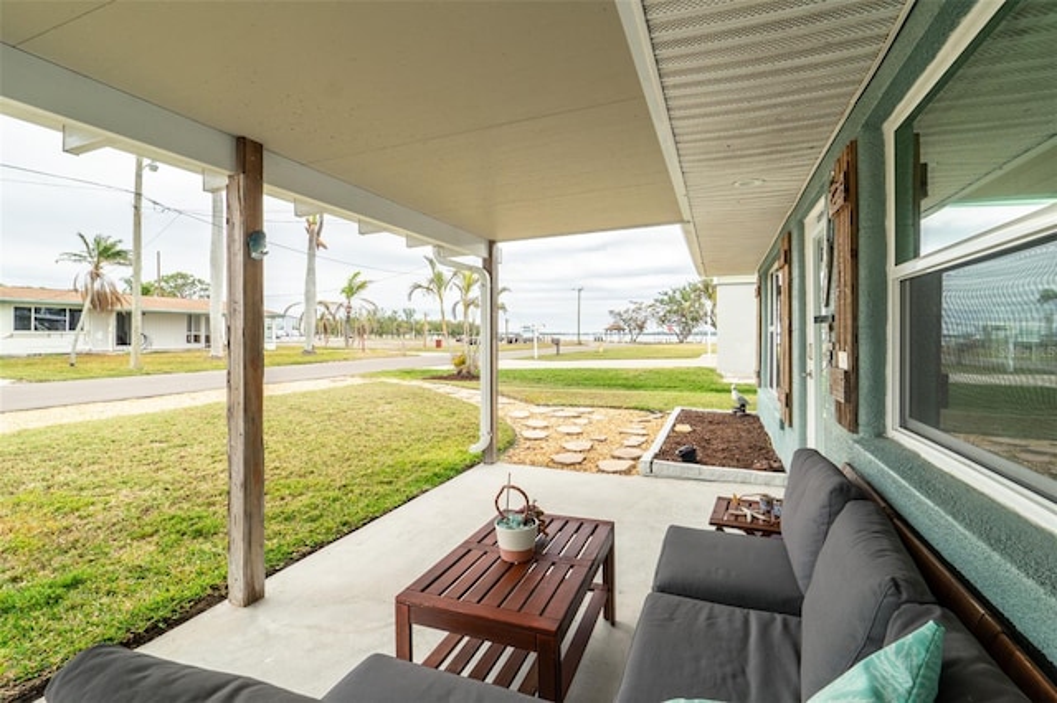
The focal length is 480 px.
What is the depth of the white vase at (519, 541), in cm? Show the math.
Endpoints: (514, 519), (514, 564)
Physical size ~ 20.1 cm
Size in the image = 564 - 519 = 45 px
Depth = focal length * physical size / size in the image = 480 * 20.1 / 45 = 214.4 cm
